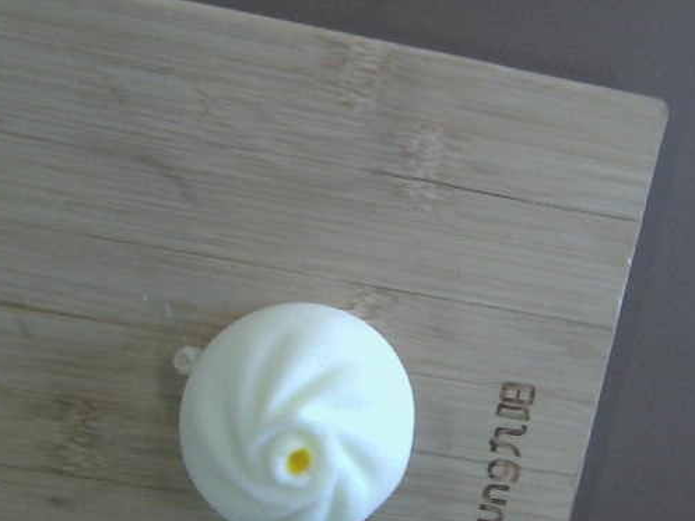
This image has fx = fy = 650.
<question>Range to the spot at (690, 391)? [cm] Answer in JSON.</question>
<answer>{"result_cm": 20.3}</answer>
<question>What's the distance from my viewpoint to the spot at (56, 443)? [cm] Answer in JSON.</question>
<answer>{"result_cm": 17.7}</answer>
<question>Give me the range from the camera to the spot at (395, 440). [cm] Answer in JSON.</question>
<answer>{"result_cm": 15.7}</answer>
